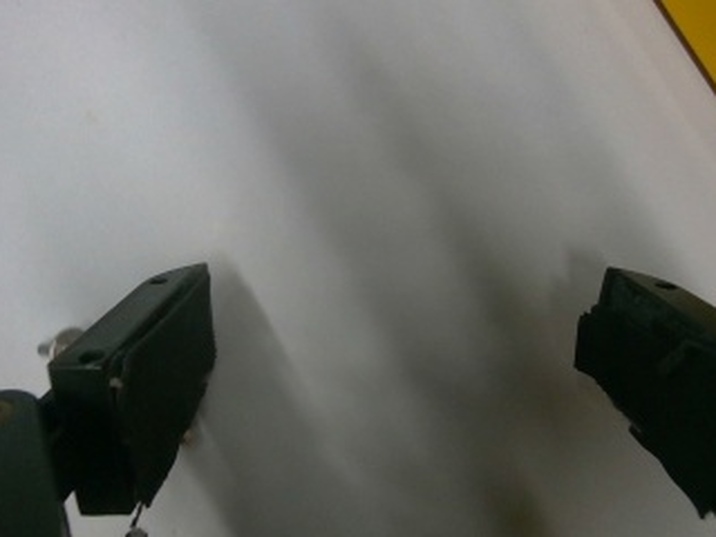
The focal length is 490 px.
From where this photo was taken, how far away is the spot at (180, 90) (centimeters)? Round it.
11 cm

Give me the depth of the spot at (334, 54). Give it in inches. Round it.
5 in

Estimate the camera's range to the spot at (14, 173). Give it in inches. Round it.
4 in

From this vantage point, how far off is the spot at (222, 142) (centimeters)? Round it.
11 cm

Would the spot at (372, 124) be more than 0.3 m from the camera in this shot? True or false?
false

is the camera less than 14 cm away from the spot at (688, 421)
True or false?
true

